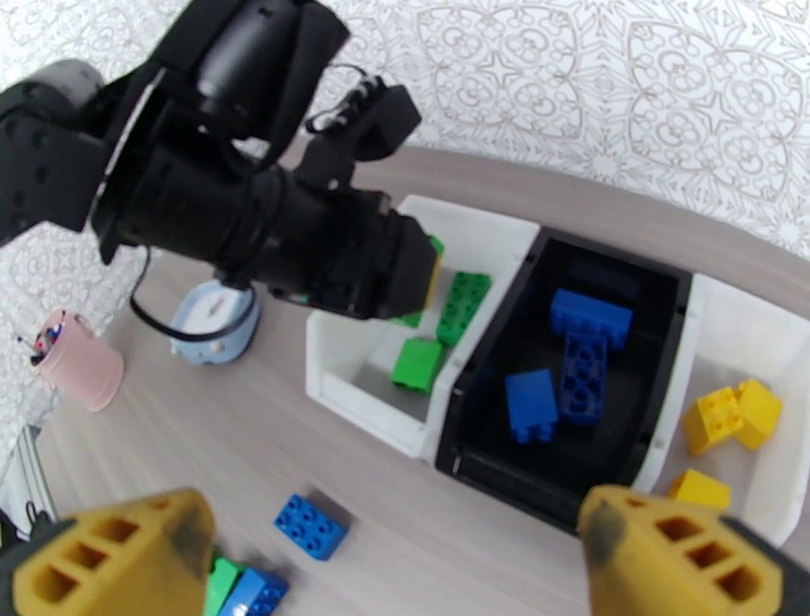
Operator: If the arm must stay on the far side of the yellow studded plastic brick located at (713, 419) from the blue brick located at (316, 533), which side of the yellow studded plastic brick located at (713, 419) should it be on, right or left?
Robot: Right.
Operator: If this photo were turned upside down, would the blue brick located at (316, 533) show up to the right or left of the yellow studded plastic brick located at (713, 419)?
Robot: Right.
